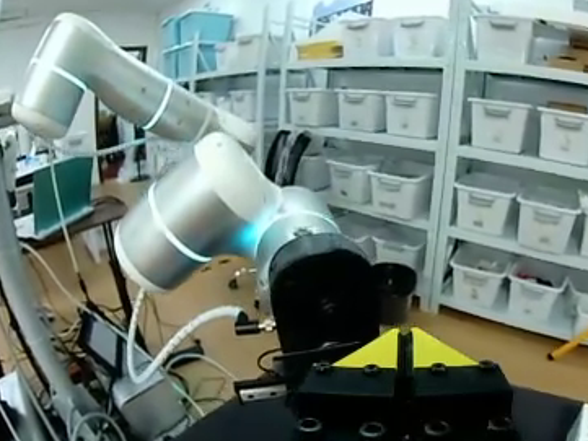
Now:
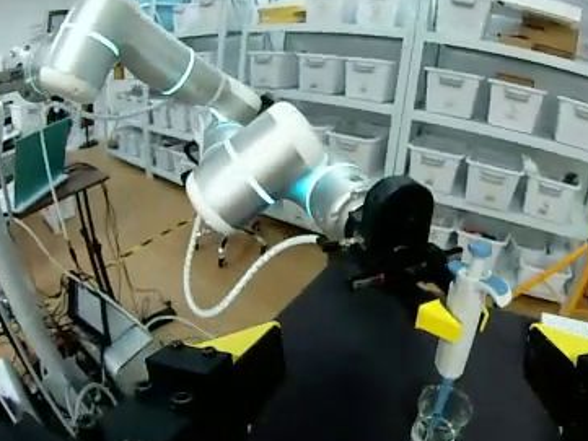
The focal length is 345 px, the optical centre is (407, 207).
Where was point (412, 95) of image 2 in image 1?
[456, 129]
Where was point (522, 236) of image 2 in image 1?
[579, 281]
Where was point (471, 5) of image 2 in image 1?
[512, 27]
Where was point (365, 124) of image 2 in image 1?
[409, 162]
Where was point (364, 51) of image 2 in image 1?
[405, 84]
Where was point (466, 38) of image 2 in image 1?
[510, 63]
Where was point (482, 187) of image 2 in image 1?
[536, 228]
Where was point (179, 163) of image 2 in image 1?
hidden
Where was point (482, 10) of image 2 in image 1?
[525, 31]
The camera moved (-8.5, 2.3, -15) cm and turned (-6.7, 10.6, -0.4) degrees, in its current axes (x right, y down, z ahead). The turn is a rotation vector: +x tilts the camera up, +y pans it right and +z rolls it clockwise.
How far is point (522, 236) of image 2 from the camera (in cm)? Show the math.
Same point in image 1: (579, 281)
Lens distortion: too large to triangulate
Estimated depth ≈ 204.7 cm
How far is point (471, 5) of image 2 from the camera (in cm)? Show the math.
Same point in image 1: (512, 27)
Lens distortion: too large to triangulate
Estimated depth ≈ 147.9 cm
